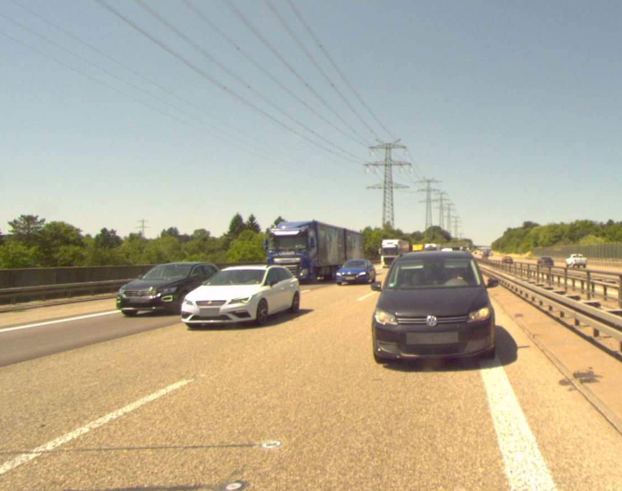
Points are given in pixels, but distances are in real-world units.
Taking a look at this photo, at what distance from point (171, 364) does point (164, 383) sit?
1.45 m

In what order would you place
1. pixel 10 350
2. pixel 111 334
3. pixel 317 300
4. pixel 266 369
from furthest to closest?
1. pixel 317 300
2. pixel 111 334
3. pixel 10 350
4. pixel 266 369

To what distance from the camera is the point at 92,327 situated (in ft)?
50.1

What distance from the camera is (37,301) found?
78.9 ft

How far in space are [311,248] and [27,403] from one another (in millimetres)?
24139

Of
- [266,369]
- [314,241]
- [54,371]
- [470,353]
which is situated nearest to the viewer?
[470,353]

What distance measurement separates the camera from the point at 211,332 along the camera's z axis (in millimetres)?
12952

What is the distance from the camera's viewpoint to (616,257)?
65622 millimetres

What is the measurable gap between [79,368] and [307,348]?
357cm

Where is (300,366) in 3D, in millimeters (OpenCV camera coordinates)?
(-49, 1886, 8155)

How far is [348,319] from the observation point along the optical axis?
45.5ft

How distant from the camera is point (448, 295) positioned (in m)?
7.42

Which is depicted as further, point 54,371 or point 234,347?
point 234,347

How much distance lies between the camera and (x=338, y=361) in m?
8.34

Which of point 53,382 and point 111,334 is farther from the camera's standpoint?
point 111,334

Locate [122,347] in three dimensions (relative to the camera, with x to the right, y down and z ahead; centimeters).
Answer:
(-348, 205, 1148)

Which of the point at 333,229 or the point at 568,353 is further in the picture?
the point at 333,229

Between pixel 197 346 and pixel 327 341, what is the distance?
8.33 ft

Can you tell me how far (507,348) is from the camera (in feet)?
26.8

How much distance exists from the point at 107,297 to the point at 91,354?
52.3 feet

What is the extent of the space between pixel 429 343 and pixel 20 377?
638 centimetres

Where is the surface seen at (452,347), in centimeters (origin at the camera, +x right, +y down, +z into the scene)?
(183, 130, 623)

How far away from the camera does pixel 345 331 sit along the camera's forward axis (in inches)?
455
